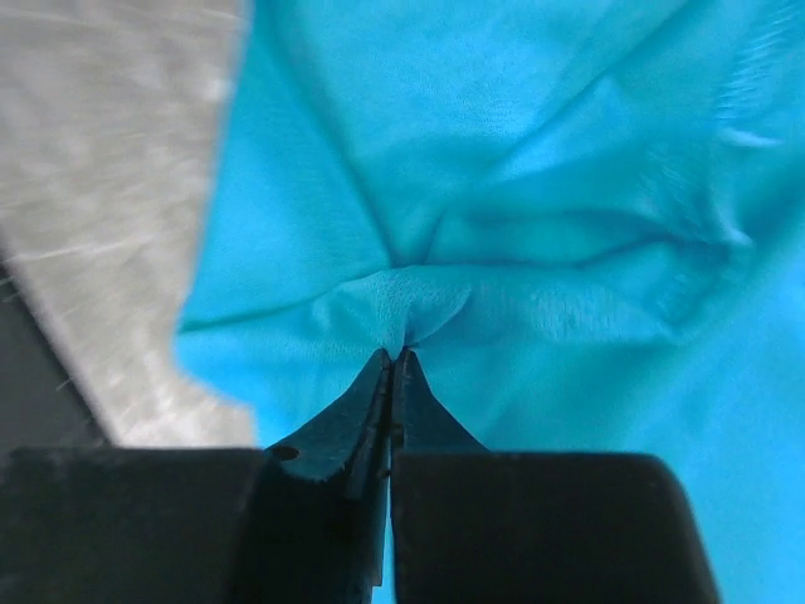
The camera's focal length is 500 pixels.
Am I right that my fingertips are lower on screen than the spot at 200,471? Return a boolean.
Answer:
false
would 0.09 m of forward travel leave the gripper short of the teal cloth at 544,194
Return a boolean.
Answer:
false
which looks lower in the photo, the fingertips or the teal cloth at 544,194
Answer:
the fingertips
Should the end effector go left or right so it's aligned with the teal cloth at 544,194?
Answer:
right
